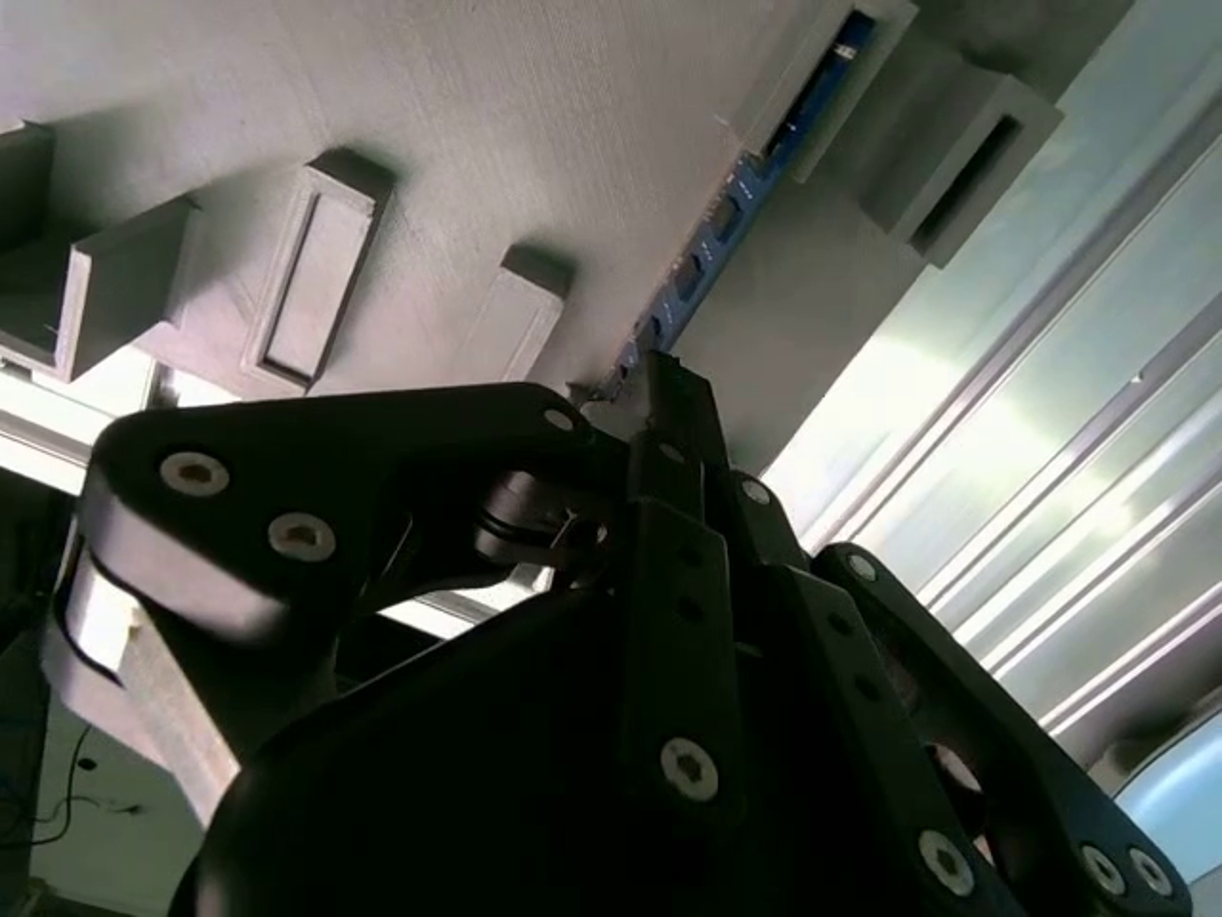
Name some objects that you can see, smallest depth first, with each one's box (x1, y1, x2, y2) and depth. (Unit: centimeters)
- gray plastic block: [726, 0, 916, 181]; 13.7 cm
- gray plastic block: [829, 29, 1062, 267]; 15.1 cm
- gray plastic block: [0, 124, 193, 382]; 15.2 cm
- gray plastic block: [242, 151, 393, 392]; 16.8 cm
- gray plastic block: [454, 246, 573, 384]; 17.9 cm
- aluminum profile: [779, 4, 1222, 764]; 21.4 cm

